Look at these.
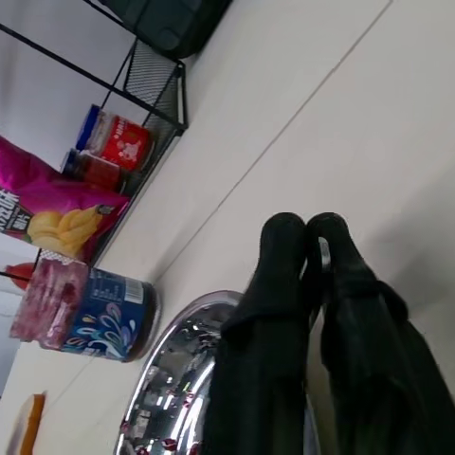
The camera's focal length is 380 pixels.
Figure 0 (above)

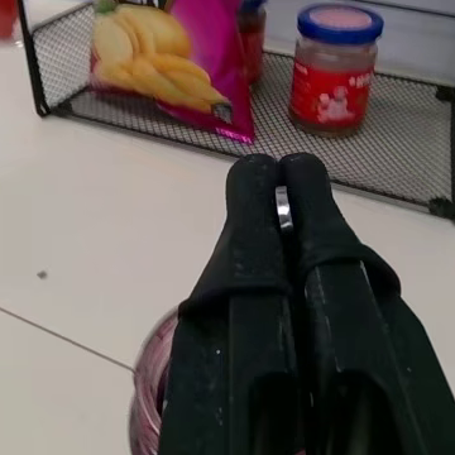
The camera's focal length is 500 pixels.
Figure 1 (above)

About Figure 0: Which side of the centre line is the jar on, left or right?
Left
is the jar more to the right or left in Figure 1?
Right
